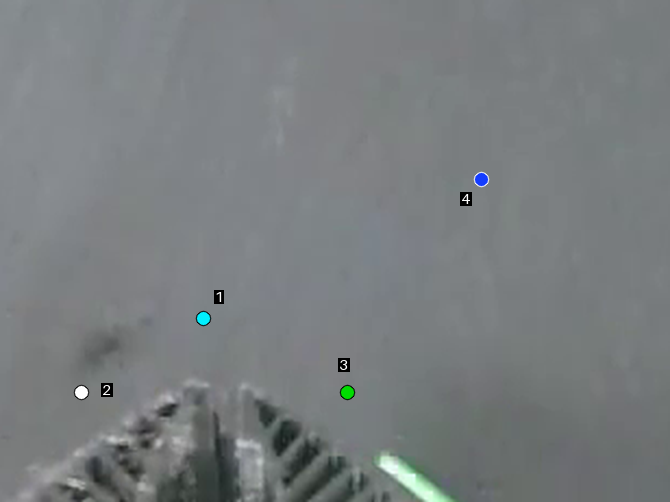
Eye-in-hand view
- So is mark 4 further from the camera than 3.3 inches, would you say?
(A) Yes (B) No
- A
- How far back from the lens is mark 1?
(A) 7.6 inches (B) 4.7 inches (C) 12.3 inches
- A
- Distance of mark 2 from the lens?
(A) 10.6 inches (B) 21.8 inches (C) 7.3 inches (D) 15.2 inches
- C
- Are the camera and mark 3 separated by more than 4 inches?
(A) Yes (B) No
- A
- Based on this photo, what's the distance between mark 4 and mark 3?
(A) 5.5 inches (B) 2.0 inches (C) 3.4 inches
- B
